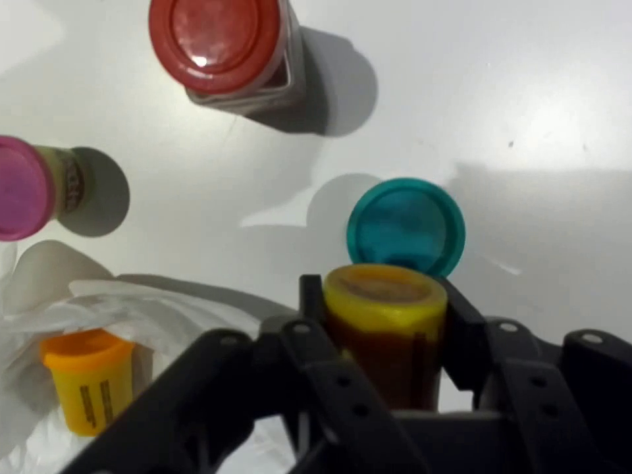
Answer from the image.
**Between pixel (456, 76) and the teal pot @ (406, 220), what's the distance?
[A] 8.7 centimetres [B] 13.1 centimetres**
[A]

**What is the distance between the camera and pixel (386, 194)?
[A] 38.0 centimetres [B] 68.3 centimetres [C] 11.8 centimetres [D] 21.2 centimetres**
[D]

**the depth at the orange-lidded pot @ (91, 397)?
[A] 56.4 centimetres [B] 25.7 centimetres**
[B]

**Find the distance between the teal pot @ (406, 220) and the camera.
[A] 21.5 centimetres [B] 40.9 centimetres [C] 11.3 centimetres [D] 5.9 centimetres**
[A]

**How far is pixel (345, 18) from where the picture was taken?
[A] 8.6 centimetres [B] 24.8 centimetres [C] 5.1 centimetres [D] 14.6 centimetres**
[B]

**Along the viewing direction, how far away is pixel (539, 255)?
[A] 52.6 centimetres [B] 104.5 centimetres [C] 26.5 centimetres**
[C]

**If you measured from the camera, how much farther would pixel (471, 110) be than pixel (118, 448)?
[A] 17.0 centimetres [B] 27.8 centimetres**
[A]

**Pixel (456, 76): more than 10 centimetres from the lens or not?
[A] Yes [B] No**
[A]

